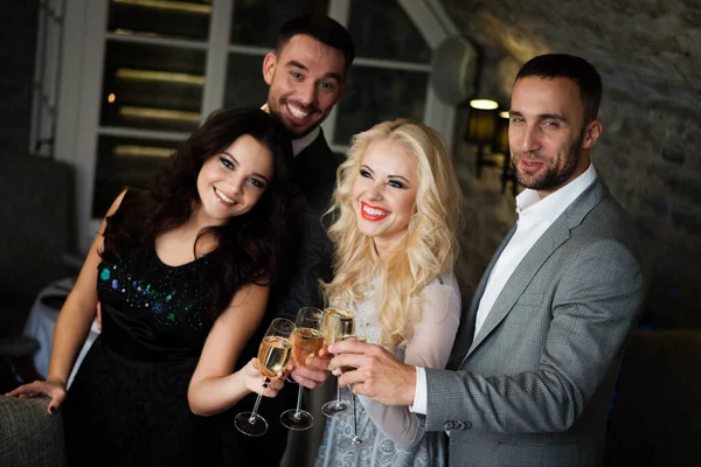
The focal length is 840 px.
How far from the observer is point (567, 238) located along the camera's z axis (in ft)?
6.79

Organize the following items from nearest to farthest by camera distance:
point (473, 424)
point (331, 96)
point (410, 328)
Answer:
point (473, 424), point (410, 328), point (331, 96)

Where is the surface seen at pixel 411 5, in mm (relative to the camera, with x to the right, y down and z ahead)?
(404, -1505, 5551)

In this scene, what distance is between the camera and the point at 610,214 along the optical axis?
83.0 inches

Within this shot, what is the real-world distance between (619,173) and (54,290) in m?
2.67

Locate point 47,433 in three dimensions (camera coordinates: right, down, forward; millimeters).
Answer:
(-821, 543, 2281)

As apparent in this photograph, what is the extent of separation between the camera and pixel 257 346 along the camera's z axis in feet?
8.63

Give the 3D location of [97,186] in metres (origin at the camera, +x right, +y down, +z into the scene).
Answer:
(-1.65, -0.31, 5.50)

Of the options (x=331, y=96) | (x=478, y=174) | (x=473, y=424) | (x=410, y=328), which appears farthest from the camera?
(x=478, y=174)

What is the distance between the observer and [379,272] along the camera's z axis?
249cm

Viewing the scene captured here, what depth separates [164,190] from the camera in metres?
2.66

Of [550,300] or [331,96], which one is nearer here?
[550,300]

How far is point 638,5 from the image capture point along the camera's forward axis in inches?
117

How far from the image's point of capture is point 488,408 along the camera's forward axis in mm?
1920

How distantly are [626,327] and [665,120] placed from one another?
161 centimetres

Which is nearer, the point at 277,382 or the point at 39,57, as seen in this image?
the point at 277,382

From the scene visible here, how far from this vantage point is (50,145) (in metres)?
5.41

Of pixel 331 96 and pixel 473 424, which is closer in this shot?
pixel 473 424

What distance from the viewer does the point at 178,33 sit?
17.5 feet

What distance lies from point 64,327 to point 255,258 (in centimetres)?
68

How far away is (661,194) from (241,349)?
1895mm

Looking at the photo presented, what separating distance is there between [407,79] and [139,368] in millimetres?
3598

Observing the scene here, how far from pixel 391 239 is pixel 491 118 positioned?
2.54 m
